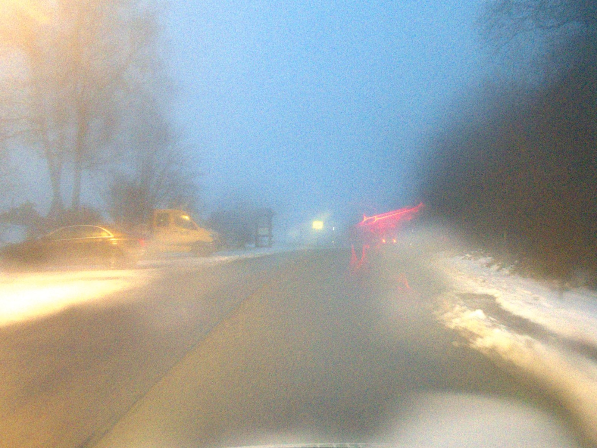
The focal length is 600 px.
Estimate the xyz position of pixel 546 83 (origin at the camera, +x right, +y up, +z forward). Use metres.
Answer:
(5.11, 2.75, 12.22)

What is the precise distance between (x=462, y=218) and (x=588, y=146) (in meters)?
17.0

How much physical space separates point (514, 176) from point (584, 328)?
19.0ft

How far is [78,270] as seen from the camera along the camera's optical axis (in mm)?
20267

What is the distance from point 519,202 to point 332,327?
7.93 metres

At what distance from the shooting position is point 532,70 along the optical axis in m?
13.5

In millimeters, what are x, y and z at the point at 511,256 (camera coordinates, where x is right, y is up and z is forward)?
(6652, -958, 18638)

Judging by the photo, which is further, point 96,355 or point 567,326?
point 567,326

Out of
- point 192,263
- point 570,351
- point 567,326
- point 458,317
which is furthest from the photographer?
point 192,263

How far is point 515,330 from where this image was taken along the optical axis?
836 cm

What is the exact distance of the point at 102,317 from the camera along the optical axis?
32.0 ft

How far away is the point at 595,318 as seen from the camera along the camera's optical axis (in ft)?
30.4

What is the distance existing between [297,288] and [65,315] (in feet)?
18.1

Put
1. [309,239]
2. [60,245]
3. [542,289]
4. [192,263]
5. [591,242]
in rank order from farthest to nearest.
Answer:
[309,239]
[192,263]
[60,245]
[591,242]
[542,289]

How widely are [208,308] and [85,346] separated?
3677 millimetres

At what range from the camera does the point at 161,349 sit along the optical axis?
730 centimetres

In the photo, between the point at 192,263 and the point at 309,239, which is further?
the point at 309,239

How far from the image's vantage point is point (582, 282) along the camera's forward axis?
43.7 feet

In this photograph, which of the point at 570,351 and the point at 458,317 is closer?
the point at 570,351

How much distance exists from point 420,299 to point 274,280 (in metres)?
5.13

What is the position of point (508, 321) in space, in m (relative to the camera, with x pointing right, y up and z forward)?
(3.29, -1.46, 9.38)

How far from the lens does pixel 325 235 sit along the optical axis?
63.5 meters

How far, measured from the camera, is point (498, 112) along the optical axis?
13.3m
